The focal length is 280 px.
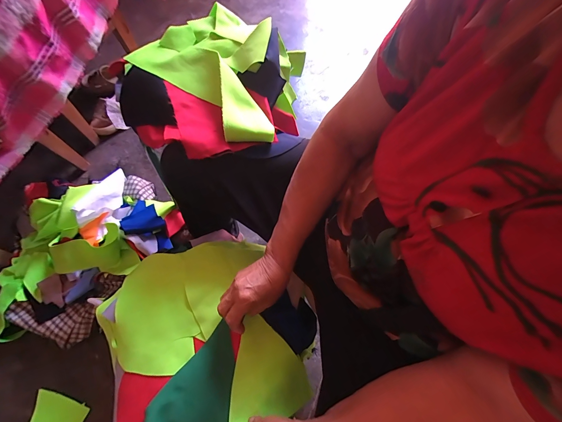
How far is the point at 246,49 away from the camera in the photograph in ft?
1.549

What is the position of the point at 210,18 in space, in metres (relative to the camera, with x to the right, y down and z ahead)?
(-0.138, -0.375, 0.552)

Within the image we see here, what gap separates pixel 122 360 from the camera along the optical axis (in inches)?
18.03

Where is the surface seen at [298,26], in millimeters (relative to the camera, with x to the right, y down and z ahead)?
(82, -879, 1349)

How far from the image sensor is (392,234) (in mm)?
309

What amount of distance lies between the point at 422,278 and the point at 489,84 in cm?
17.4

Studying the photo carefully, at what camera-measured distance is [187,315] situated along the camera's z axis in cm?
47.8

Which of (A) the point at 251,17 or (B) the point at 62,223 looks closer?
(B) the point at 62,223

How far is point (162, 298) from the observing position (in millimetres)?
485

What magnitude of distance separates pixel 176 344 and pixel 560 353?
46.6 centimetres

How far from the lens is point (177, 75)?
50.1 cm

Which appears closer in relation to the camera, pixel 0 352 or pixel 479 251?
pixel 479 251

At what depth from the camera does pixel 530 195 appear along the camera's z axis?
181 mm

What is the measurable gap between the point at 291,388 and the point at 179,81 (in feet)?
1.809

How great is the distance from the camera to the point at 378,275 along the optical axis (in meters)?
0.317

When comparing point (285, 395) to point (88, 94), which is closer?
point (285, 395)

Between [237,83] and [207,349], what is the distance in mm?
439

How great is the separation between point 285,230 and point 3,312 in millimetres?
849

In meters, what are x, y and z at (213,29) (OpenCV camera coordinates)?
(-0.129, -0.346, 0.538)

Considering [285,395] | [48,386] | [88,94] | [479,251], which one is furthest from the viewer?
[88,94]

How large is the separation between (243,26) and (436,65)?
16.86 inches

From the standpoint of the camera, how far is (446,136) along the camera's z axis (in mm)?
221

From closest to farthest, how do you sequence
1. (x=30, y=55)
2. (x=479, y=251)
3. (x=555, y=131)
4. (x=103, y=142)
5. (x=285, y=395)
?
1. (x=555, y=131)
2. (x=479, y=251)
3. (x=285, y=395)
4. (x=30, y=55)
5. (x=103, y=142)
